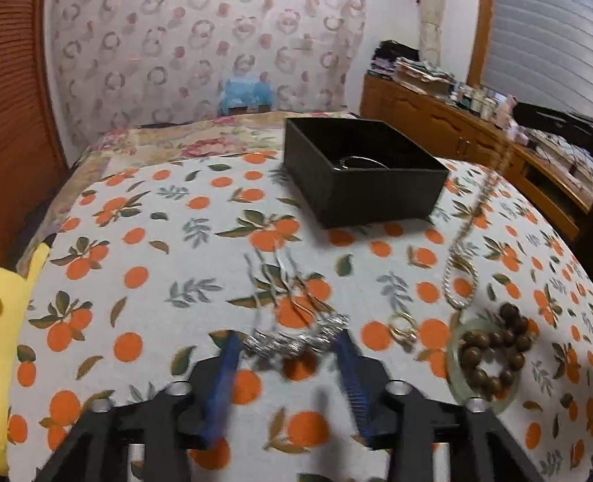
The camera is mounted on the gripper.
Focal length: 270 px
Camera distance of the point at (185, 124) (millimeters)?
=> approximately 1228 millimeters
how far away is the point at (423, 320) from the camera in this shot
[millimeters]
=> approximately 170 millimeters
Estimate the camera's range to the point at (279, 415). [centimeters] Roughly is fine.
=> approximately 12 centimeters
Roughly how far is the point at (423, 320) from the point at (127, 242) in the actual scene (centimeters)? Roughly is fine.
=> approximately 24 centimeters
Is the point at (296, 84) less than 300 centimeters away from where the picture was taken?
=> yes
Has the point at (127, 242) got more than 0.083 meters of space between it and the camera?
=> yes
